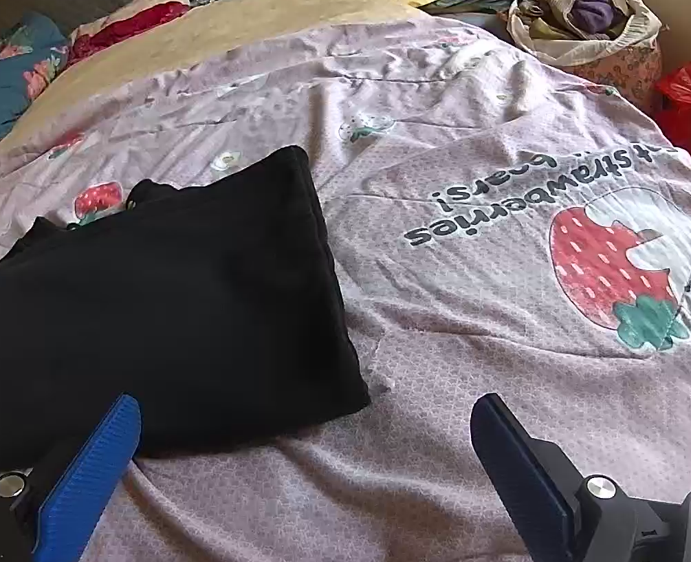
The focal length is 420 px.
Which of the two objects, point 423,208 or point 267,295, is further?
point 423,208

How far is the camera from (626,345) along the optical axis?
0.194 metres

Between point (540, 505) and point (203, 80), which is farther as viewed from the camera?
point (203, 80)

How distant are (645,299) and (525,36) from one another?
1.281 metres

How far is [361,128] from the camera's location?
1.244ft

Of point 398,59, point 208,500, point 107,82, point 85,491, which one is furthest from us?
point 107,82

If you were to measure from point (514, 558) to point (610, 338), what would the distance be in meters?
0.128

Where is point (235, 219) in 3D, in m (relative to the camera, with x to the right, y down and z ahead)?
(-0.078, -0.044, 0.291)

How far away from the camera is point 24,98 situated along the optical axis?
0.895 m

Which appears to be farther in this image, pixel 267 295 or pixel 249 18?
pixel 249 18

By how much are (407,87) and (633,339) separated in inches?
14.38

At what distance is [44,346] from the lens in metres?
0.221

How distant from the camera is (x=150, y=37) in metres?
1.119

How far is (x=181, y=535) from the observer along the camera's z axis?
0.527 feet

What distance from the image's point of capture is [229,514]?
0.543ft

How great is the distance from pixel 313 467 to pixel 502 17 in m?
1.600

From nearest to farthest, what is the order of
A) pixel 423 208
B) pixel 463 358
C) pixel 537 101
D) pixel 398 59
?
pixel 463 358
pixel 423 208
pixel 537 101
pixel 398 59

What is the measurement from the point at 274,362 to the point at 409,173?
0.618 feet

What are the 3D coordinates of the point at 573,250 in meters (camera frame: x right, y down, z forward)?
(0.148, -0.020, 0.243)

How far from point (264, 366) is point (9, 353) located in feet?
0.638

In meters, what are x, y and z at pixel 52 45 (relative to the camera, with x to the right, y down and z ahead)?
(-1.091, -0.914, 1.132)

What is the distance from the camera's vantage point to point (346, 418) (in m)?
0.194

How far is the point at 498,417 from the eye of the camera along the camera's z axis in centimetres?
9.8
